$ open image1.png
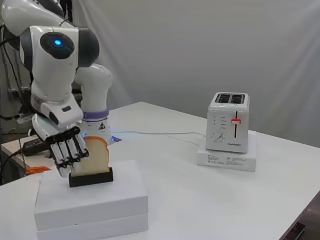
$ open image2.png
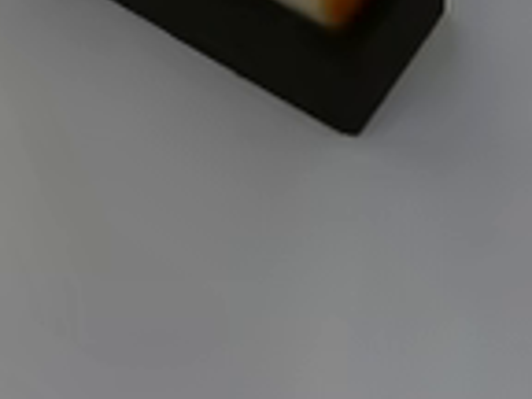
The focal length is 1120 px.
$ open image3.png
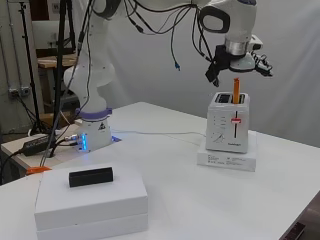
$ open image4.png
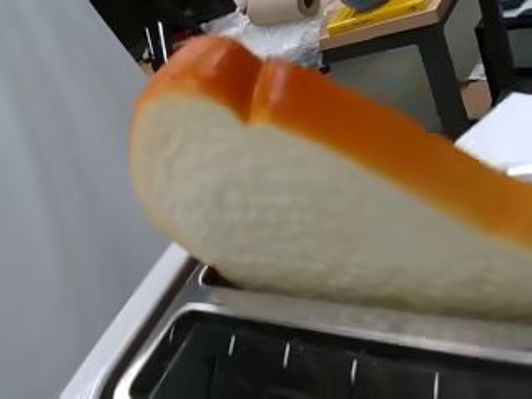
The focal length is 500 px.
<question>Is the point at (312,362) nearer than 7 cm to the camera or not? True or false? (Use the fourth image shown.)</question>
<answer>False.</answer>
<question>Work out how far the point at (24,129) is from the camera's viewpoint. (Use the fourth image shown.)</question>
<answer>Maybe 89.1 cm.</answer>
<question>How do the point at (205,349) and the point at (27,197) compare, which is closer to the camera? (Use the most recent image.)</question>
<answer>The point at (205,349) is nearer.</answer>
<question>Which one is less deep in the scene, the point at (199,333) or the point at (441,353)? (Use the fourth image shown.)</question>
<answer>It looks like the point at (441,353) is nearer.</answer>
